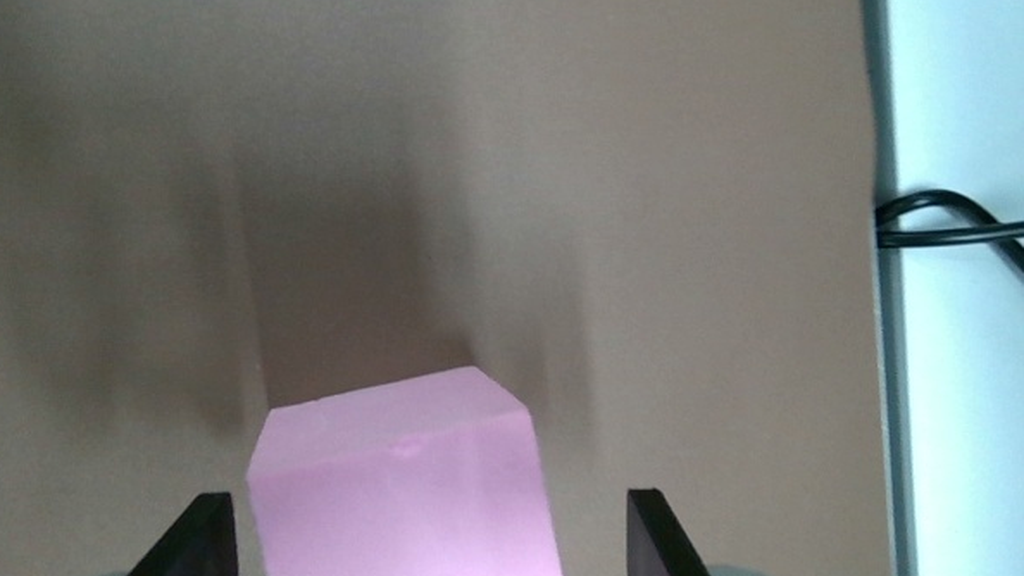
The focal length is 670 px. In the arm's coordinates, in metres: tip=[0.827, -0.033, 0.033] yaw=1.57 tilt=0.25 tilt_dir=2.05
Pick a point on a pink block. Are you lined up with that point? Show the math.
Pink block: pixel (411, 533)
Spot straight below the gripper: (432, 502)
Gap right in the picture: about -0.009 m
Gap up in the picture: about 0.002 m
Picture right, in the arm's axes = (cos(yaw), sin(yaw)) = (cos(1.57), sin(1.57)) = (0.001, 1.000)
Picture up, in the arm's axes = (-sin(yaw), cos(yaw)) = (-1.000, 0.001)
Move = gap right * picture right + gap up * picture up = -0.009 * (0.001, 1.000) + 0.002 * (-1.000, 0.001) = (-0.002, -0.009) m
New position = tip + move = (0.827, -0.033) + (-0.002, -0.009) = (0.825, -0.042) m
Distance to move = sqrt((-0.002)^2 + (-0.009)^2) = 0.009 m
Lined up (within 0.02 m)? 0.009 < 0.02, so yes
